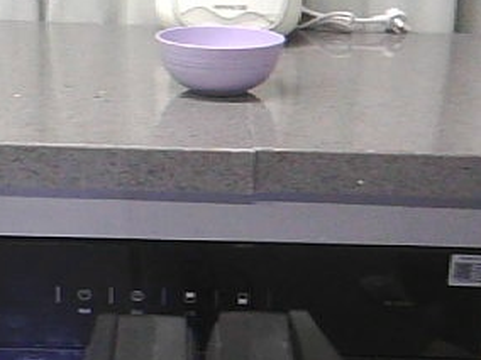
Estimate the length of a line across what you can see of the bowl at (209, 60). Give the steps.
True size ≈ 11.5 cm
Opposite edges: (163, 60), (276, 60)
Size in pixels = 276 − 163 = 113 px
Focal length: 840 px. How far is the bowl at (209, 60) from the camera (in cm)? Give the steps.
Distance = focal length × true size ÷ size in pixels = 840 × 11.5 ÷ 113 = 85.5 cm
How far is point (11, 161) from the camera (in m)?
0.706
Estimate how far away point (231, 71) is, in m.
0.833
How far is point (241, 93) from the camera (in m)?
0.883
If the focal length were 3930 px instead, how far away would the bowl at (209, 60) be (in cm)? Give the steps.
Distance = focal length × true size ÷ size in pixels = 3930 × 11.5 ÷ 113 = 400.0 cm
